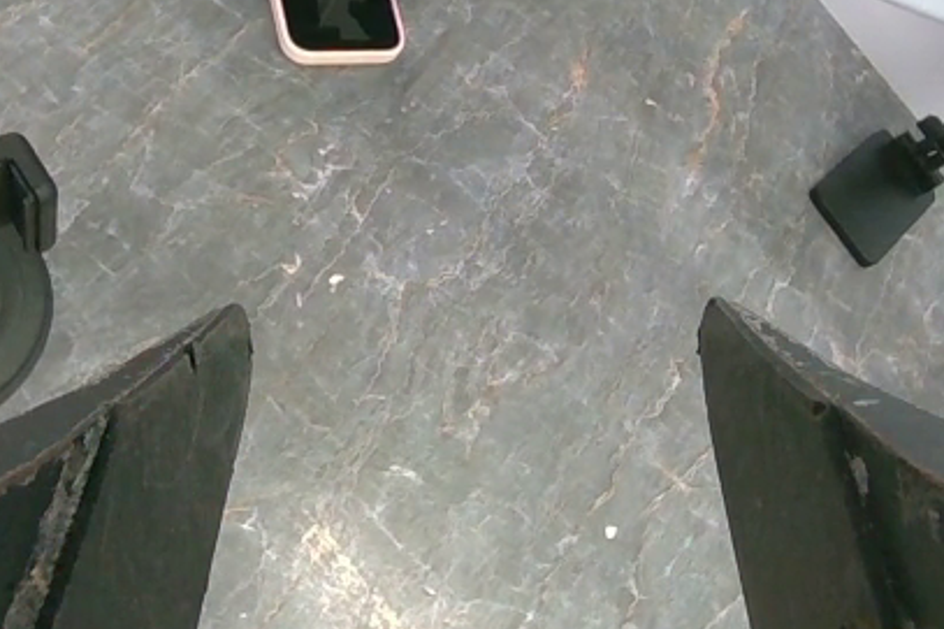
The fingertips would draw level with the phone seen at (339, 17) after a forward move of 34.6 centimetres.
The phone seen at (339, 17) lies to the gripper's left.
